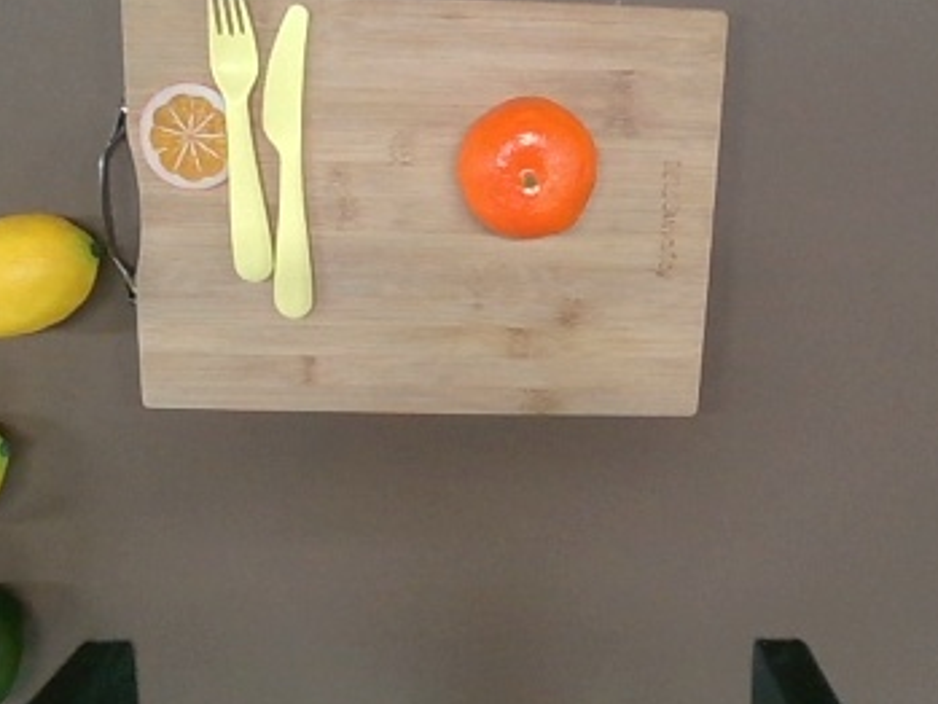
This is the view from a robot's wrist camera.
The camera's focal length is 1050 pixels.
Query: Measure the gap from the fingertips to the orange at [525, 157]. Answer in millimetres. Number only.
Result: 390
Query: Is the wooden cutting board at [442, 318] to the gripper's left or to its right?
Result: left
Query: how far till the fingertips are even with the wooden cutting board at [442, 318]
Answer in millimetres. Number only.
Result: 443
